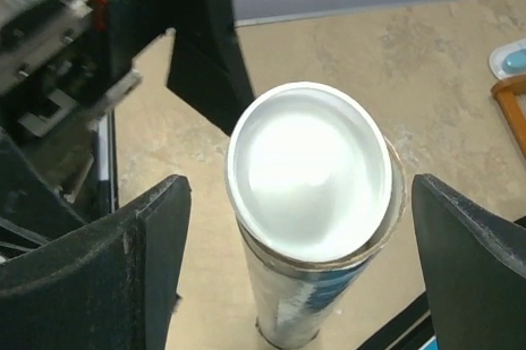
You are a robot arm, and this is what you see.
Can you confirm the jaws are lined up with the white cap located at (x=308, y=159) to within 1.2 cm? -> No.
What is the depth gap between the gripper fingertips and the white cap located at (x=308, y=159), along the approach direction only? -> Estimated 0.028 m.
